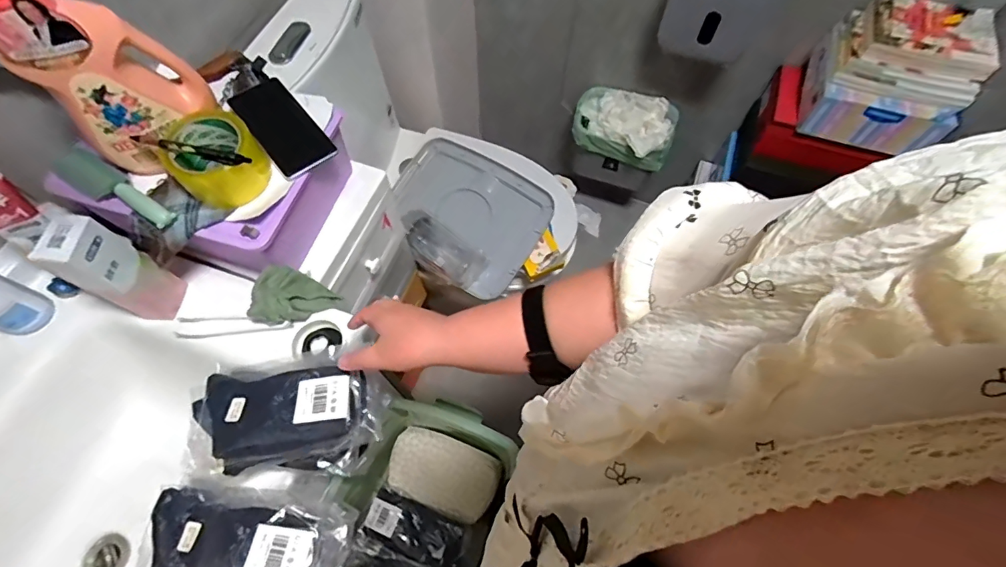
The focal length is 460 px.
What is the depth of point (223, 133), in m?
0.52
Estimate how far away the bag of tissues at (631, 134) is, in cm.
129.3
